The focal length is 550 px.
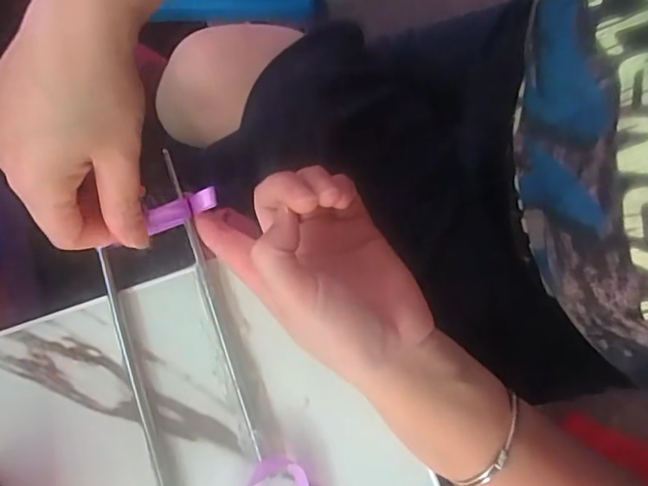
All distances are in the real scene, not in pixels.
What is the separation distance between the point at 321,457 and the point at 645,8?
0.247 metres

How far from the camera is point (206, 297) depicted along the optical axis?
0.965 ft

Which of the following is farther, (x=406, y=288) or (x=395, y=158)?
(x=395, y=158)

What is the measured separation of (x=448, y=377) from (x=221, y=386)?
11.8 centimetres

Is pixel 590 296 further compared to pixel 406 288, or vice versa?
pixel 406 288

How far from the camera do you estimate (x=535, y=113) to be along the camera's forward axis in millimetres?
268

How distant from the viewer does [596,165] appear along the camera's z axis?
0.778 ft

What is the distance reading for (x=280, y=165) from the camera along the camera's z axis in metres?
0.412

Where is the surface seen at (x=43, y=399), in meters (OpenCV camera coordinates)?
(-0.147, 0.082, 0.286)

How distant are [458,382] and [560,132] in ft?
0.418

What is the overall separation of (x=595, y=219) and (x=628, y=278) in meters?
0.028

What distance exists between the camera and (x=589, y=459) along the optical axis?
0.272 metres

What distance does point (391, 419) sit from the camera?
0.264 metres

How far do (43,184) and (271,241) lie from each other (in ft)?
0.338

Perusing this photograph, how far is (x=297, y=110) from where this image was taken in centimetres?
40.7

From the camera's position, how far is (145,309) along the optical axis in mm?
297

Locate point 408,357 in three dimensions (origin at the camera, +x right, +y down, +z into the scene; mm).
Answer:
(40, 54, 257)

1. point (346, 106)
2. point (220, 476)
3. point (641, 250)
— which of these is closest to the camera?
point (641, 250)

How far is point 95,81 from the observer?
0.228 m

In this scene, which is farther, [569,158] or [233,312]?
[233,312]

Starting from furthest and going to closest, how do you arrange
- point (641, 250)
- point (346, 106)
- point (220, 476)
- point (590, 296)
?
point (346, 106)
point (220, 476)
point (590, 296)
point (641, 250)

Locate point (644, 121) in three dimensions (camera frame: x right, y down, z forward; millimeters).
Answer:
(130, -50, 223)

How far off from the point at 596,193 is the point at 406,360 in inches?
4.40
